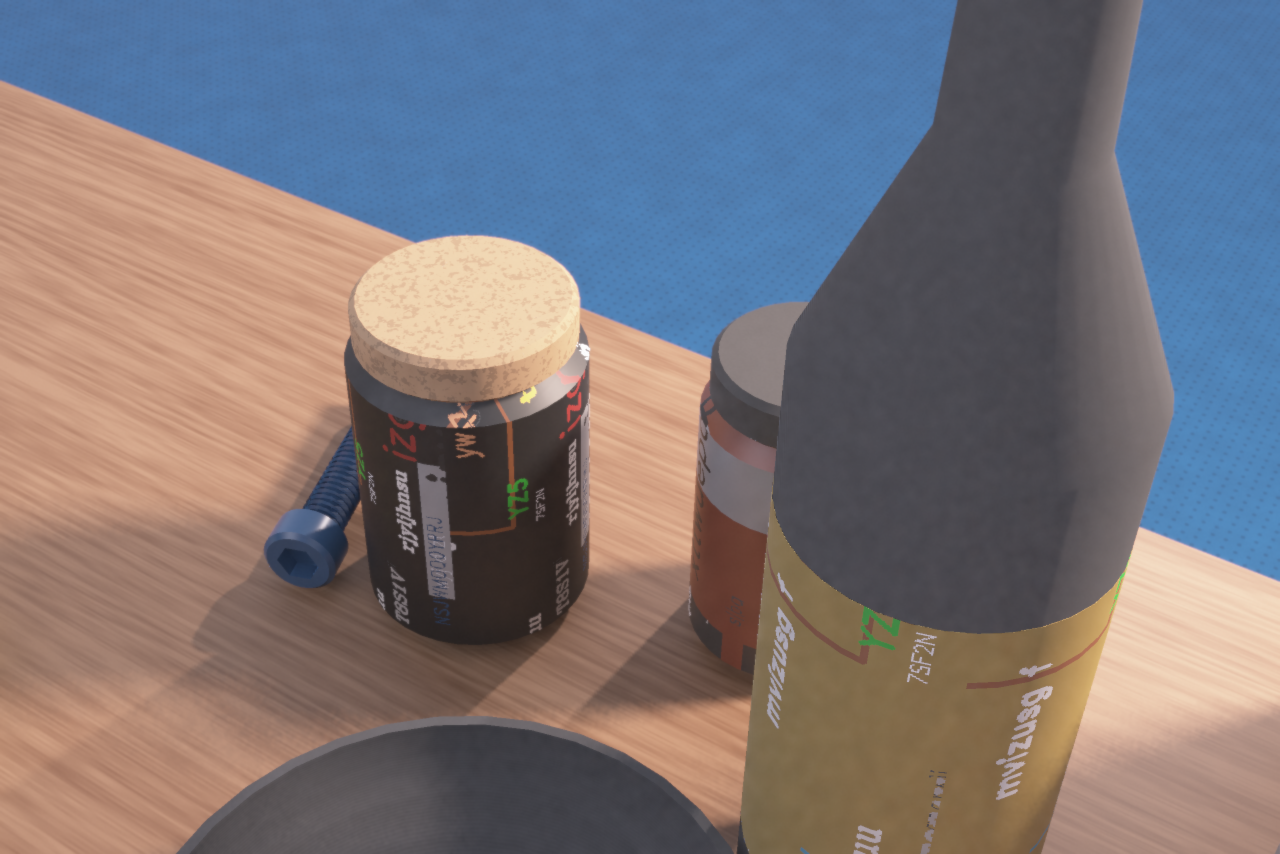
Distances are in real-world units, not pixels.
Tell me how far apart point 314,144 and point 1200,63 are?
158.8 cm

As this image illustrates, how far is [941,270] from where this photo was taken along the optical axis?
0.913 ft

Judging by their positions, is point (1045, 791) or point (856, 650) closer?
point (856, 650)

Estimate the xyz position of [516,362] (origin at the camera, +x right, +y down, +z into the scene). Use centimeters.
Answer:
(-3.4, -1.8, 43.5)

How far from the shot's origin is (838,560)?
0.311 metres

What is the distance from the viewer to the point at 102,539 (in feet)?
1.766

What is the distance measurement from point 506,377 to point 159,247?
0.301 metres

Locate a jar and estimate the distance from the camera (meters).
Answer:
(471, 437), 0.443 meters

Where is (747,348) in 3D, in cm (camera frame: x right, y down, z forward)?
(3.0, -2.2, 44.8)

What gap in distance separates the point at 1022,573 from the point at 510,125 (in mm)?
2423

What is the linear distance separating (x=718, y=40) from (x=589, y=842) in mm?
2617

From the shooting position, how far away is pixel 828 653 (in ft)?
1.075

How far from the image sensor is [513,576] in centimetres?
48.1

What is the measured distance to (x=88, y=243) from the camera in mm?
679

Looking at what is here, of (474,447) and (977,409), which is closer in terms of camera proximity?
(977,409)

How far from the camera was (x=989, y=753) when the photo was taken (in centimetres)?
33.2

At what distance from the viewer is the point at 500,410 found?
0.443m

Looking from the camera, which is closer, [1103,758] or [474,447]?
[474,447]
